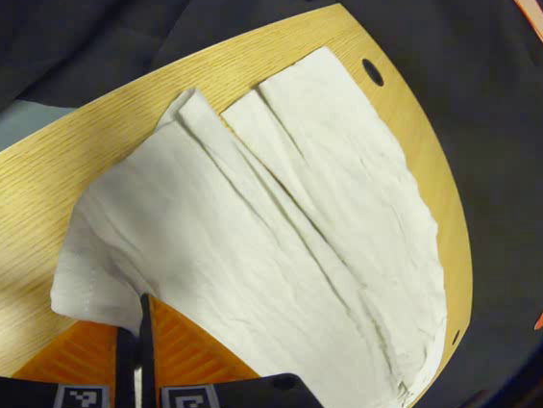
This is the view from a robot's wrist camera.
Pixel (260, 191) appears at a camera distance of 24.3 cm.
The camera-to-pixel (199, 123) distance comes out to 21.7 cm.
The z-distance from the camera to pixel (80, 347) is 8.3 cm.
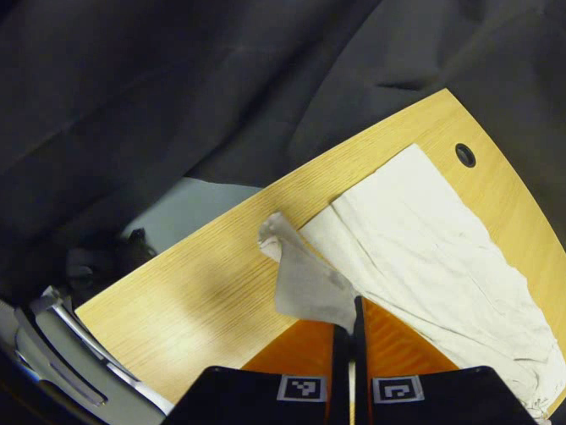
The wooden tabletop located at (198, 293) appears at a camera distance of 25.8 cm.
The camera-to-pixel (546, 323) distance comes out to 28.0 cm.
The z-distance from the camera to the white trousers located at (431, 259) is 29.8 cm.
